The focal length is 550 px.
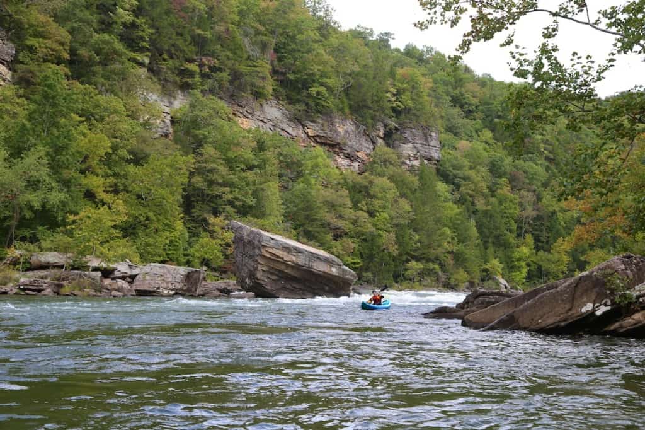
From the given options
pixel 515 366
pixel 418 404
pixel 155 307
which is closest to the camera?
pixel 418 404

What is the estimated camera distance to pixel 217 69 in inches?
2562

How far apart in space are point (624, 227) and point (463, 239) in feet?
227

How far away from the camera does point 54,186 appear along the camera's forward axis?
33.8 m

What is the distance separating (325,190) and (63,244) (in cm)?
3507

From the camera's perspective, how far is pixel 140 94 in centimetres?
5072

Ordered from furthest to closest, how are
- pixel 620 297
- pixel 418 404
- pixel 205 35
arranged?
1. pixel 205 35
2. pixel 620 297
3. pixel 418 404

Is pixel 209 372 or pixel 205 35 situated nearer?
pixel 209 372

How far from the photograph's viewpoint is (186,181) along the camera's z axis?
4475 cm

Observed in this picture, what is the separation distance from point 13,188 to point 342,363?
27868 mm

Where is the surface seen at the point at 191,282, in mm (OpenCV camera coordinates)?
(-7971, 4130, 33469)

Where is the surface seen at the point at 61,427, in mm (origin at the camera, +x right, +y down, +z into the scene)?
(-2531, 2061, 5320)

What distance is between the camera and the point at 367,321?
20.0 m

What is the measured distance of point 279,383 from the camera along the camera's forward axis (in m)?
7.84

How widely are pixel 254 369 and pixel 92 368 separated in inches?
97.0

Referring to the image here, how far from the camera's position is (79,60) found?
4869 centimetres

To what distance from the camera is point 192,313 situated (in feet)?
65.9

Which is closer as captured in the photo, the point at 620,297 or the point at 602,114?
the point at 602,114

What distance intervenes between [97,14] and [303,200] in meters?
27.1

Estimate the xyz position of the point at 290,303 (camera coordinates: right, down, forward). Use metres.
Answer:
(-1.73, 4.71, 29.23)

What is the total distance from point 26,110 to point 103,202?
798 centimetres

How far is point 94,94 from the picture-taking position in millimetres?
43750
